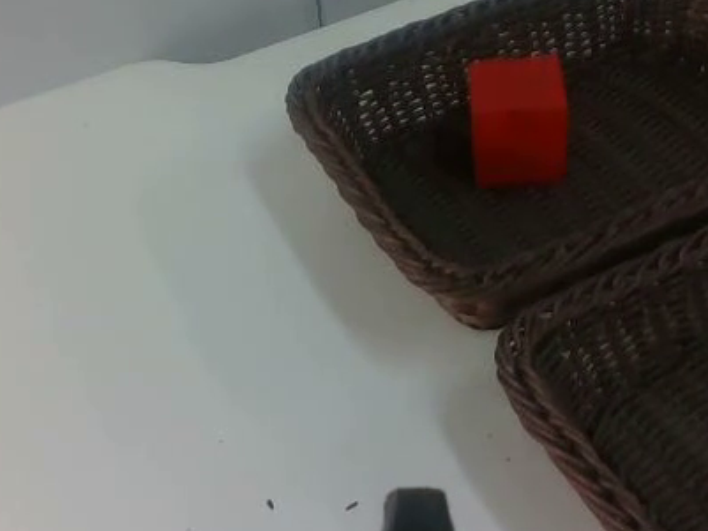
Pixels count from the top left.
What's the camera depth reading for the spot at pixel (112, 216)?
0.627 m
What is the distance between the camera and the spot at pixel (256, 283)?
0.585 m
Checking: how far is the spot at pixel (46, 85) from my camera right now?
0.701 m
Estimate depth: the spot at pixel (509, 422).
0.516 m
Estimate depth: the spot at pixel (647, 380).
0.509 m
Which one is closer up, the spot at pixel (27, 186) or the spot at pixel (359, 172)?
The spot at pixel (359, 172)
